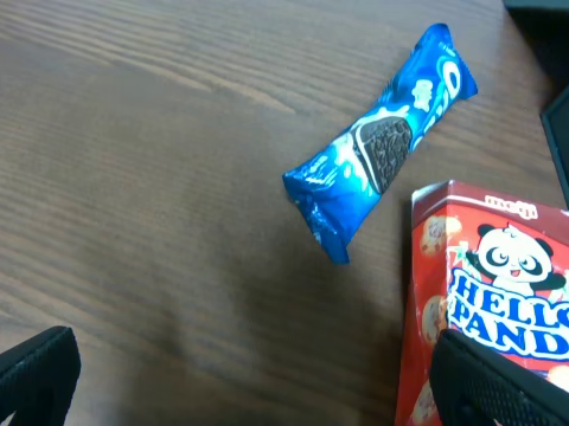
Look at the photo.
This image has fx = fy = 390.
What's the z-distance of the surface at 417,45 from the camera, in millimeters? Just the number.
275
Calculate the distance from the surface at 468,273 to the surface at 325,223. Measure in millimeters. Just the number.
67
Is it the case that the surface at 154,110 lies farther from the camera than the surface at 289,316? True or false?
True
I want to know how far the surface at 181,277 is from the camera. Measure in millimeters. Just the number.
192
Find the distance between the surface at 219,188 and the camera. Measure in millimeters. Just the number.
225
